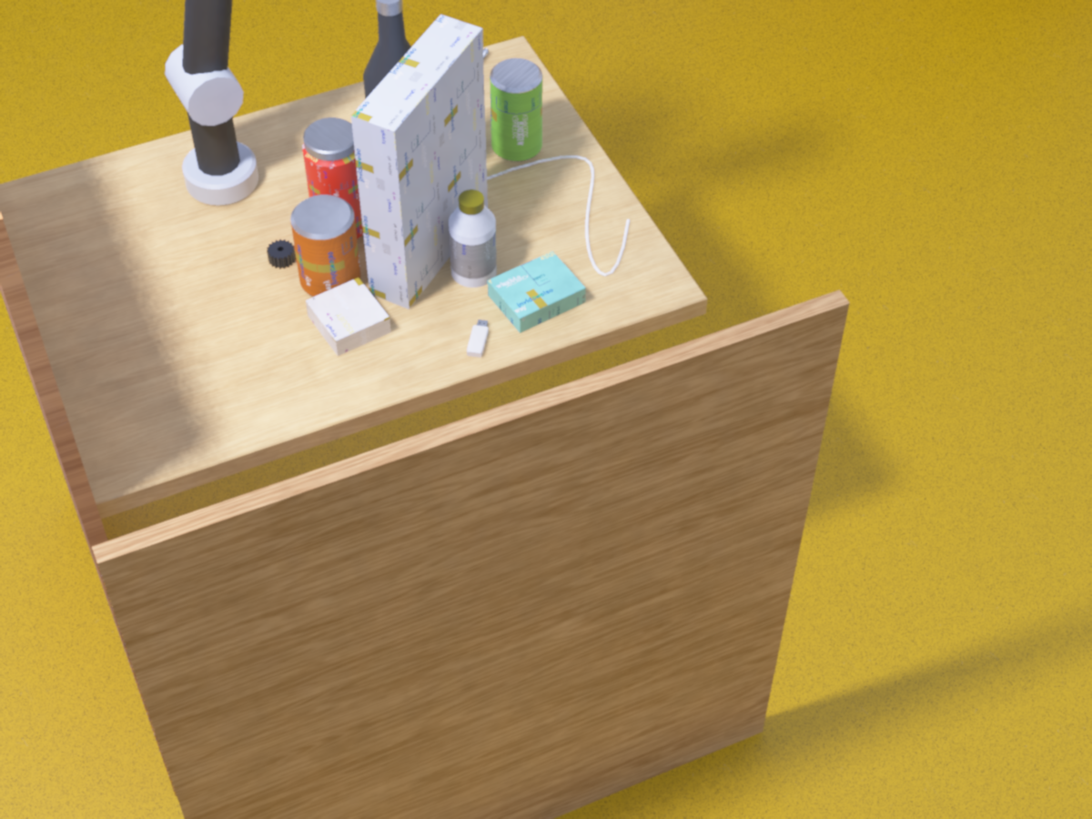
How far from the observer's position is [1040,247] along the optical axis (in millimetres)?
3068

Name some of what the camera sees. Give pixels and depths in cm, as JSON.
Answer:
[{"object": "USB stick", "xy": [478, 338], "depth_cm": 204.1}]

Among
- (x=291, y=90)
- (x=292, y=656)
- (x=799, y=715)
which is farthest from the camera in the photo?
(x=291, y=90)

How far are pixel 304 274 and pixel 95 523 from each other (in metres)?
0.39

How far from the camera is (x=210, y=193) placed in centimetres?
217.5

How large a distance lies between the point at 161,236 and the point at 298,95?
1.22m

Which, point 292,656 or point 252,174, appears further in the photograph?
point 252,174

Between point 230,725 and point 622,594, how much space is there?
1.533ft

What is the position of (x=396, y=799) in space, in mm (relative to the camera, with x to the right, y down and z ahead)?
(-183, 477, 2135)

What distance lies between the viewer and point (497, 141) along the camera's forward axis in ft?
7.32

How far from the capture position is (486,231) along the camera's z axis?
6.708ft

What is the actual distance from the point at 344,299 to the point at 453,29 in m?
0.34

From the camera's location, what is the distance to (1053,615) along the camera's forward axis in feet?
8.46

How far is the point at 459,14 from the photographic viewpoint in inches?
136.87

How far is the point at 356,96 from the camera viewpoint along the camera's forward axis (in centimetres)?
232.8

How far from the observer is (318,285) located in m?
2.07

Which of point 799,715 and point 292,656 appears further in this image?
point 799,715

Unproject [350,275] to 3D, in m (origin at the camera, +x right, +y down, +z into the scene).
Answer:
(-0.232, -0.160, 2.073)
